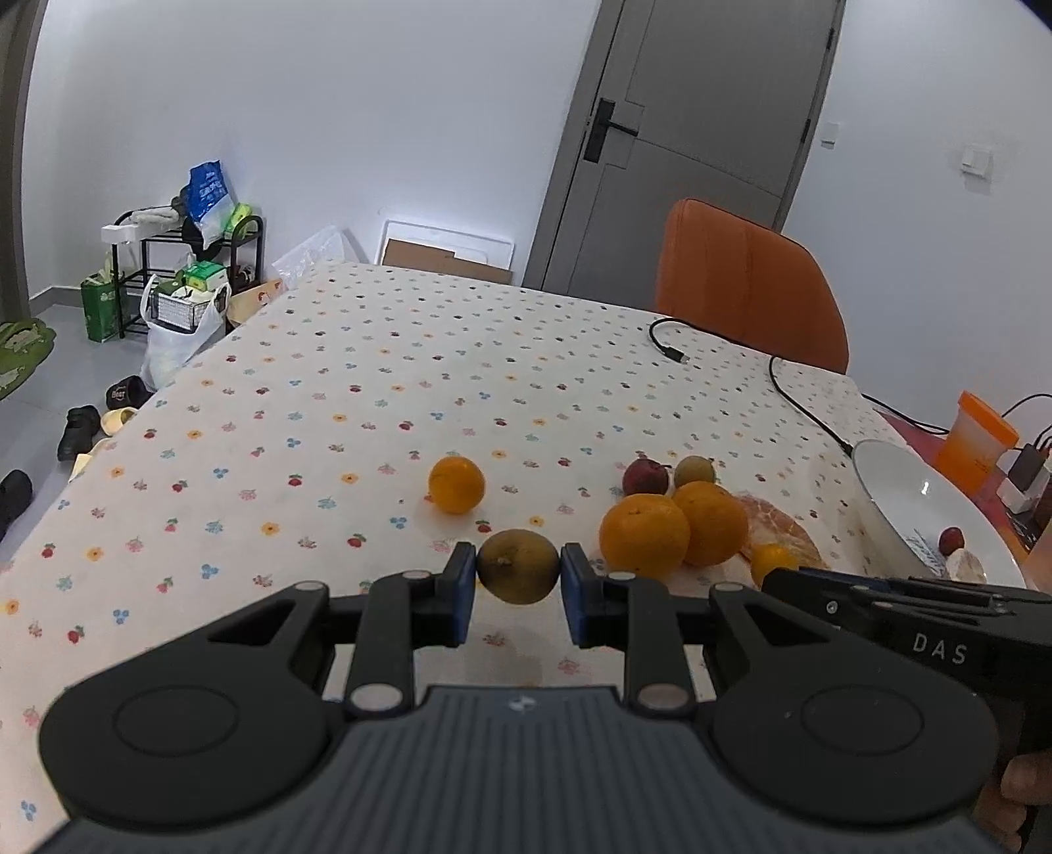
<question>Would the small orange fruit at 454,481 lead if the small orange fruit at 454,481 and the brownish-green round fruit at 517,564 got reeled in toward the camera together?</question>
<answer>no</answer>
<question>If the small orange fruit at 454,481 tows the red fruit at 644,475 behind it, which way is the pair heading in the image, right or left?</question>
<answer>left</answer>
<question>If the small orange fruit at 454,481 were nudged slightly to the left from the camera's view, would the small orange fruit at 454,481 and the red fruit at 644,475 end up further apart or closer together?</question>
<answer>further apart</answer>
